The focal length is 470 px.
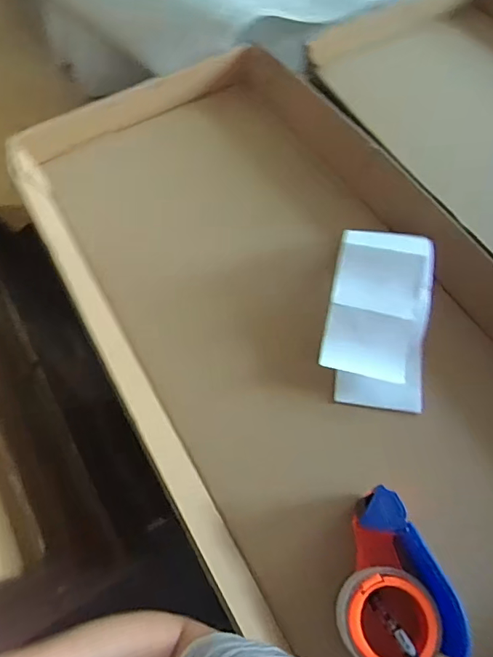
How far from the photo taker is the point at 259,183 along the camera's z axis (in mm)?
664

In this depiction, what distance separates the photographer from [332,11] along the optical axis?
92.1 cm

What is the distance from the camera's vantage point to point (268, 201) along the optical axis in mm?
654

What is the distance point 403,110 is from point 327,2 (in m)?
0.494

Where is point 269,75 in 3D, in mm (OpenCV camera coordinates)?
(39, -426, 788)

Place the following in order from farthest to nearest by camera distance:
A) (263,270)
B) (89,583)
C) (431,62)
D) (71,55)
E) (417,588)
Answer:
(431,62) > (71,55) > (89,583) > (263,270) > (417,588)

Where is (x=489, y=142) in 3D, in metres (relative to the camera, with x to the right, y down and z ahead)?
(0.518, -0.397, 1.005)

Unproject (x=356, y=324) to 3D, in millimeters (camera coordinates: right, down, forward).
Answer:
(134, -5, 574)

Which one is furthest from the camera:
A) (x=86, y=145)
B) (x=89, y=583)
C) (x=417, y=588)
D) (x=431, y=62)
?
(x=431, y=62)

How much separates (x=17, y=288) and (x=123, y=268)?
1.814 ft

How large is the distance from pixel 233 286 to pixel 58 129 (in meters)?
0.375

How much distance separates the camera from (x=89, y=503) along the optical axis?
0.929 metres

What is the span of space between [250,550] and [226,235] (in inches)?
16.82

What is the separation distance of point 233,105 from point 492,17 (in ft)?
2.518

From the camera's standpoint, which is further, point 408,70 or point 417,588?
point 408,70

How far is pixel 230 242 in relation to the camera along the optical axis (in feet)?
2.302

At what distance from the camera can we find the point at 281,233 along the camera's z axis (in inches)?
25.35

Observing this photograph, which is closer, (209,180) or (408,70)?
(209,180)

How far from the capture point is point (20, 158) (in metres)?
0.687

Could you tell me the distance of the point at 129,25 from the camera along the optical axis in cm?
93.0

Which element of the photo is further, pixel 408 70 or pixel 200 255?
pixel 408 70

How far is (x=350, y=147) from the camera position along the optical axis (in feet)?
2.298

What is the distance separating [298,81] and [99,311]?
19.30 inches
